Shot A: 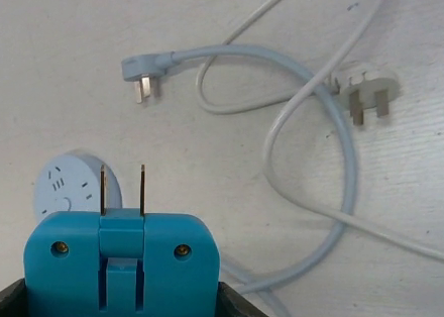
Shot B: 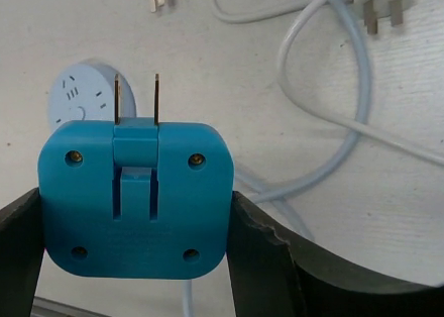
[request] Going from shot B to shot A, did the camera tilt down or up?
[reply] up
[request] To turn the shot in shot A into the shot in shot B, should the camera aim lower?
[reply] yes
